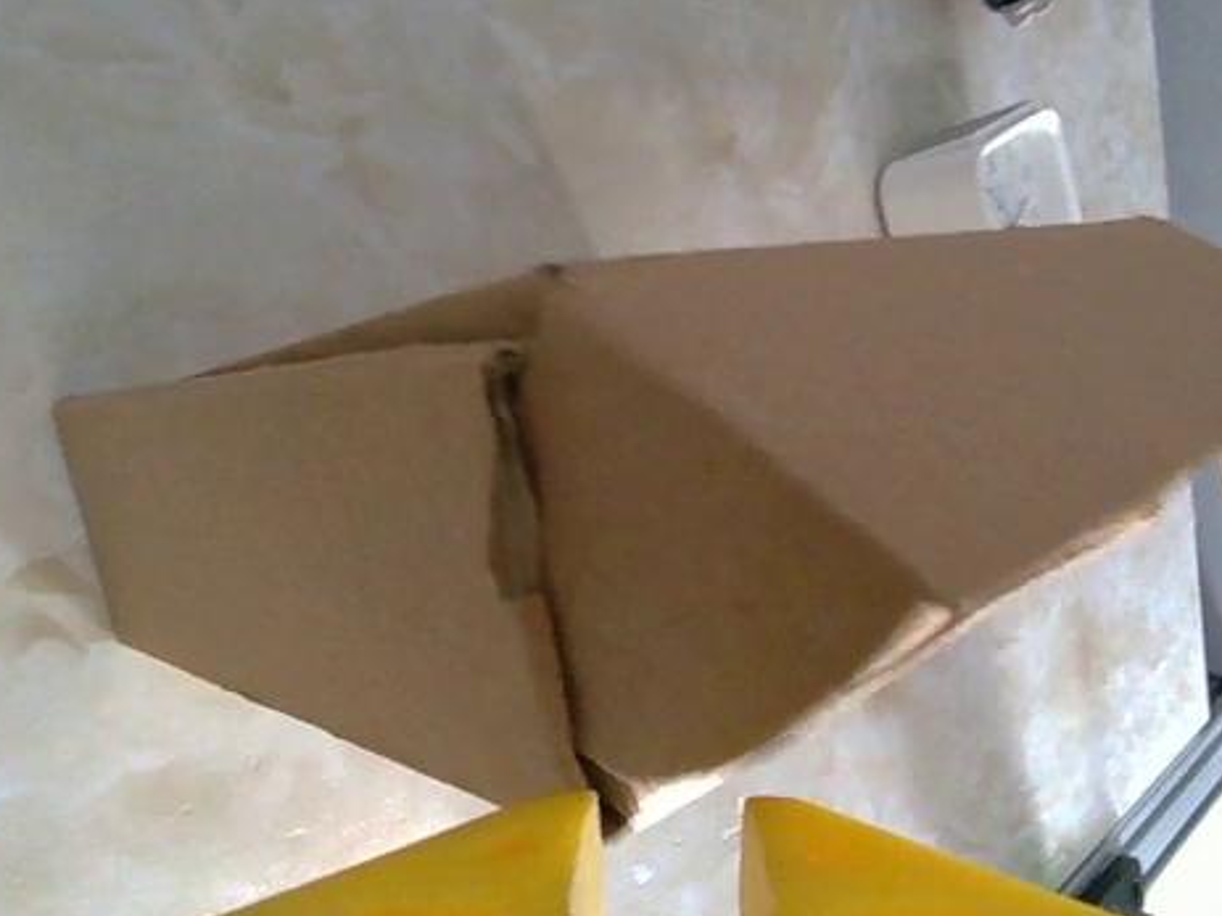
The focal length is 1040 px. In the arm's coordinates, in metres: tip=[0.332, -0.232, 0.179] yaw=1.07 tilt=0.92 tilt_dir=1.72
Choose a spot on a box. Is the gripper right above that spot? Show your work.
Box: at (566, 526)
Going straight down, the gripper lands at: (86, 660)
Gap right in the image ~ -0.001 m
Gap up in the image ~ 0.029 m
Image right, in the arm's axes = (cos(yaw), sin(yaw)) = (cos(1.07), sin(1.07)) = (0.480, 0.877)
Image up, in the arm's axes = (-sin(yaw), cos(yaw)) = (-0.877, 0.480)
Move = gap right * image right + gap up * image up = -0.001 * (0.480, 0.877) + 0.029 * (-0.877, 0.480) = (-0.026, 0.013) m
Goal = tip + move = (0.332, -0.232) + (-0.026, 0.013) = (0.306, -0.219) m
Distance to move = sqrt((-0.026)**2 + 0.013**2) = 0.029 m
Lined up (within 0.02 m)? 0.029 >= 0.02, so no
